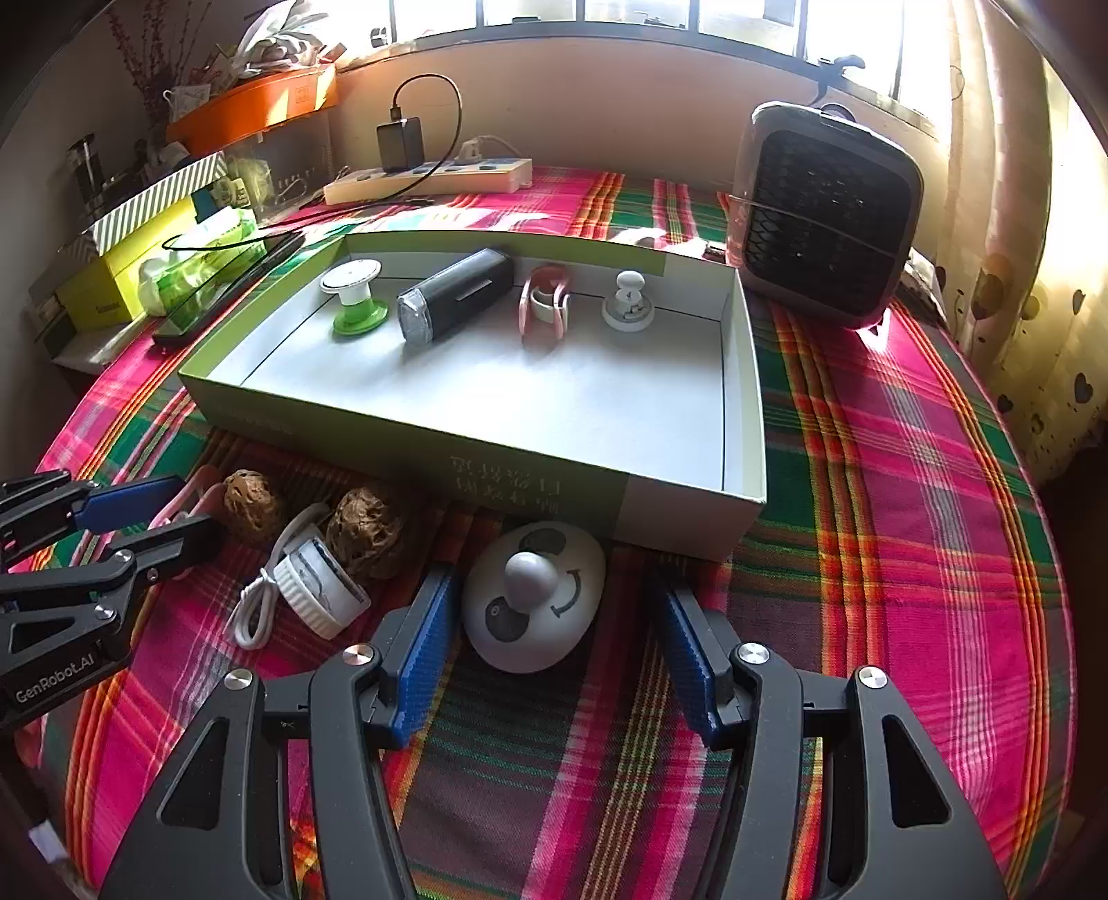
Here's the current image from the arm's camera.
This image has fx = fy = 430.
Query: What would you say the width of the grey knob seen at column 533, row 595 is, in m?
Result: 0.013
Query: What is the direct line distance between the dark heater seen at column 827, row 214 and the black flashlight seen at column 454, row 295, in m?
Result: 0.208
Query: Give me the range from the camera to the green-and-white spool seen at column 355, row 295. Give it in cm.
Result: 19.0
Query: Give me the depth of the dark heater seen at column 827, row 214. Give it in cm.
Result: 16.9
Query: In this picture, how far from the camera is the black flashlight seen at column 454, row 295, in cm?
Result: 18.7
